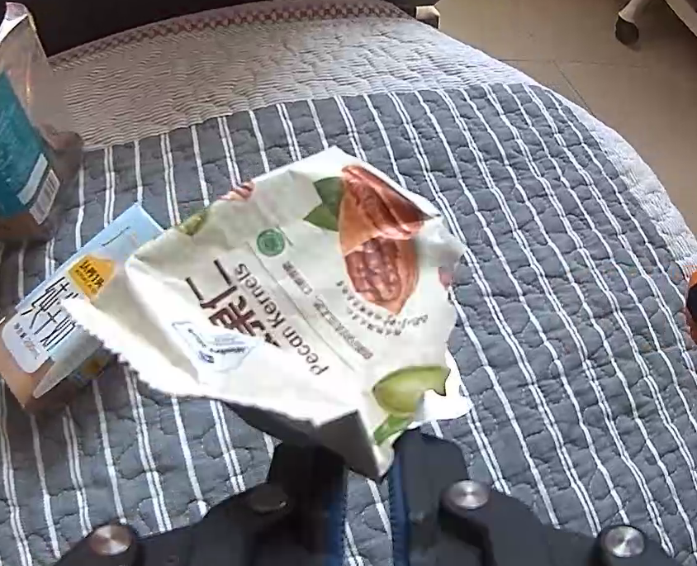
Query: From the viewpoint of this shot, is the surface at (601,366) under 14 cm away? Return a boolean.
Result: False
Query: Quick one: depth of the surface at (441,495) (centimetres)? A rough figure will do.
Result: 8 cm
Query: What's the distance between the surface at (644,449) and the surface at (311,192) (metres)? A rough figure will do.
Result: 0.27 m
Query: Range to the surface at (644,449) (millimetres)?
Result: 264 mm
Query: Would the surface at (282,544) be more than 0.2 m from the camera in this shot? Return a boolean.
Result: False
